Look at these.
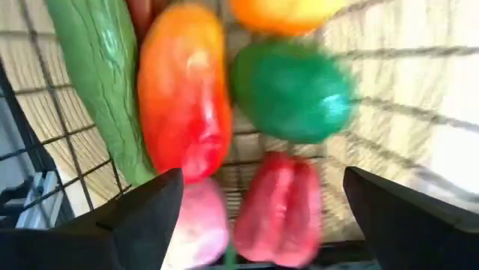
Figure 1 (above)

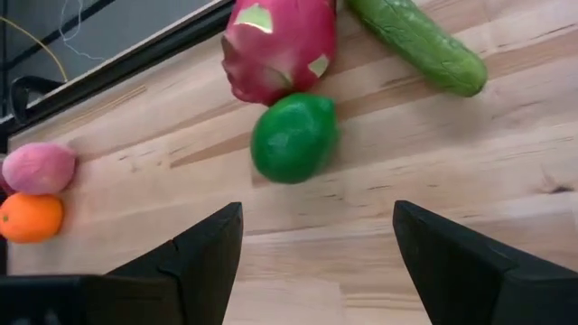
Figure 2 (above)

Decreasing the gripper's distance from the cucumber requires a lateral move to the right.
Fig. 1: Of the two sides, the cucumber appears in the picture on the left.
